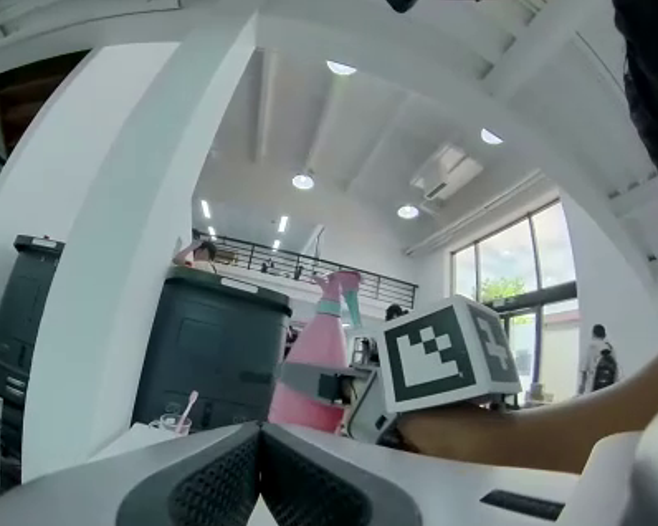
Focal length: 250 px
Work out which of the spray bottle at pixel column 319, row 339 and the point at column 95, row 321 is closer to the camera.
The spray bottle at pixel column 319, row 339.
Tell me the distance from the camera to the point at column 412, row 191.
About 726 centimetres.
Depth reading at the point at column 339, row 80?
About 490 centimetres.
Depth of the point at column 321, row 204 from the viewer?
About 754 centimetres.
